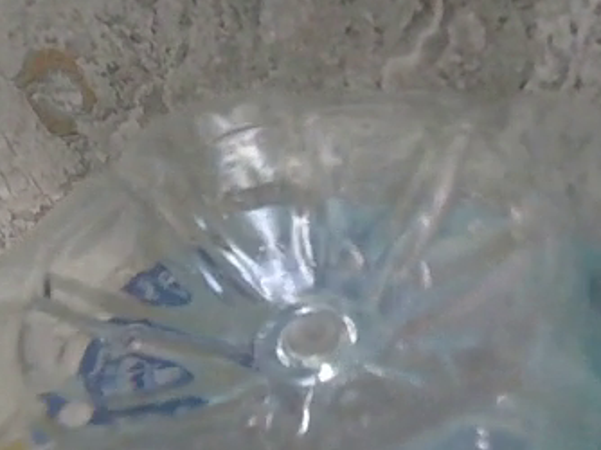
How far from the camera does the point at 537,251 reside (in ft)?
0.239

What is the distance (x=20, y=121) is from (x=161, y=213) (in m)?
0.029

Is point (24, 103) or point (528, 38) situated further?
point (24, 103)

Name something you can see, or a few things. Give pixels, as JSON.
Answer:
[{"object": "clear bottle", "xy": [313, 350]}]

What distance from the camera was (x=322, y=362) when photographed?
0.251 ft

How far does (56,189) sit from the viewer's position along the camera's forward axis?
0.362 feet

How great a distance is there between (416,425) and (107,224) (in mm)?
49

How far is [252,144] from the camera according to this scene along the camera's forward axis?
8.5cm

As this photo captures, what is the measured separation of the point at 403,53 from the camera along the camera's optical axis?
72mm

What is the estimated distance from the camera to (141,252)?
0.090 metres

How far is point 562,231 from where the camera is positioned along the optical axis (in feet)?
0.238

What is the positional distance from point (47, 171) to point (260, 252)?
4.3cm

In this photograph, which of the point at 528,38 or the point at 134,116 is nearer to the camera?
the point at 528,38

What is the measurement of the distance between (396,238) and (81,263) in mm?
42

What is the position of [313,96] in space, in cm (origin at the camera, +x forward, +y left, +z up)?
(8.1, -0.2, 1.5)

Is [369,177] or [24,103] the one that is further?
[24,103]

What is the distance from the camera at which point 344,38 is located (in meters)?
0.074

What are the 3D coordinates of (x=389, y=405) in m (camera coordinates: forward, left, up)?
(0.071, -0.009, -0.018)
